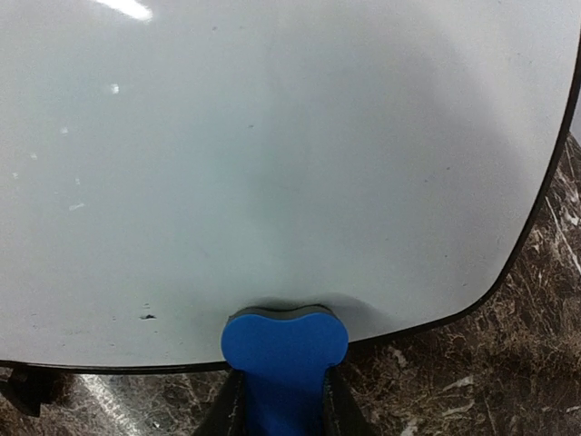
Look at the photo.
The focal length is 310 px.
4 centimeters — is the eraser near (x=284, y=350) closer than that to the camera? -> Nope
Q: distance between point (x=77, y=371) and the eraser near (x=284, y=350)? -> About 11.9 centimeters
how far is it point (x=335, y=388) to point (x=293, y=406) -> About 1.6 centimeters
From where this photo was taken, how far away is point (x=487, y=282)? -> About 11.6 centimeters
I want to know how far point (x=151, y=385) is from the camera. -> About 13.0 centimeters
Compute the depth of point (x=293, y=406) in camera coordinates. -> About 8.2 centimeters
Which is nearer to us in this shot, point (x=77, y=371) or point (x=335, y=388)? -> Point (x=335, y=388)
